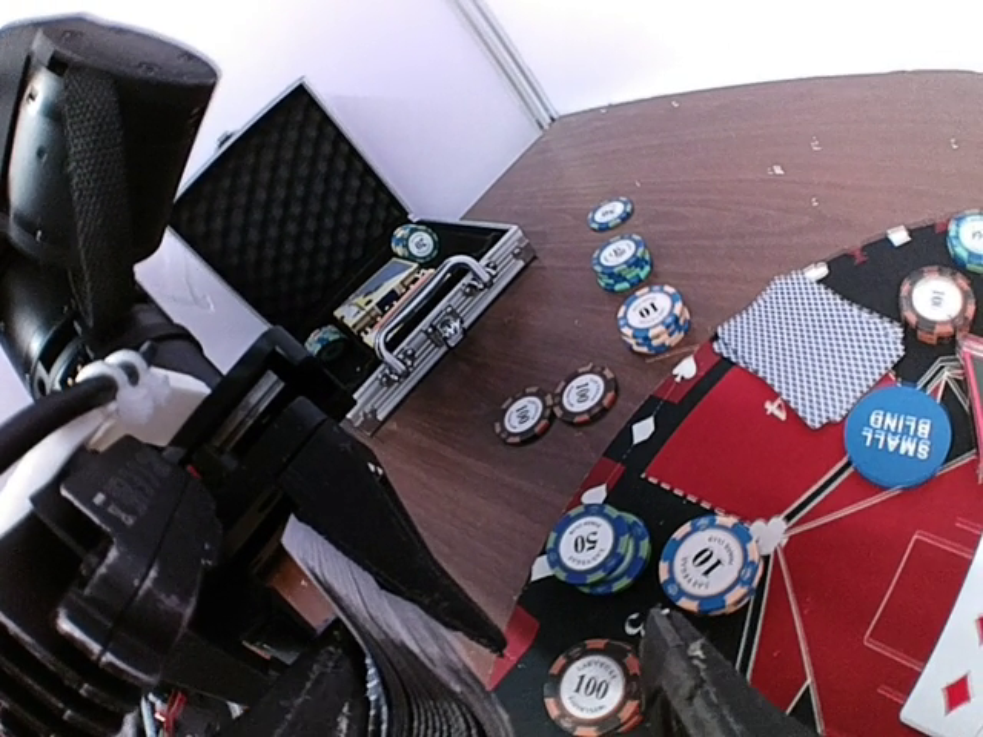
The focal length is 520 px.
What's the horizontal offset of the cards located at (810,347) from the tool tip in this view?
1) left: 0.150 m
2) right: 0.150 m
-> 2) right: 0.150 m
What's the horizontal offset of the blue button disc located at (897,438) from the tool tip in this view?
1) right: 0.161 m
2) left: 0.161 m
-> 1) right: 0.161 m
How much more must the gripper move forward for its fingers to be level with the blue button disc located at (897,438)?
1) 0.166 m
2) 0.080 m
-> 2) 0.080 m
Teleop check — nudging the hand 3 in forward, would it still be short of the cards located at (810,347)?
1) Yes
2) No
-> 1) Yes
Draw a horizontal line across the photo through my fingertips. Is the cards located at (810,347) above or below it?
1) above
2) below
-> 1) above
